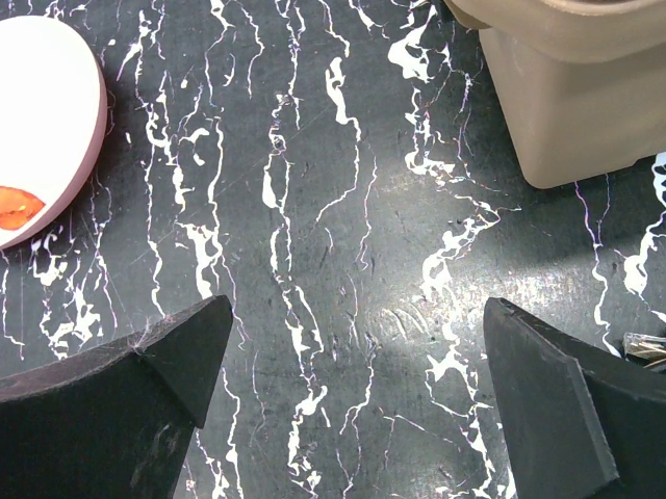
As seen in the photo, from the pink plate at <18, 78> the gripper is off to the right.
Keeping the gripper fixed, to line up with it the food at <3, 205> would have to be pushed in this view to the right.
the on-screen vertical direction for getting the pink plate at <18, 78> to the food at <3, 205> is down
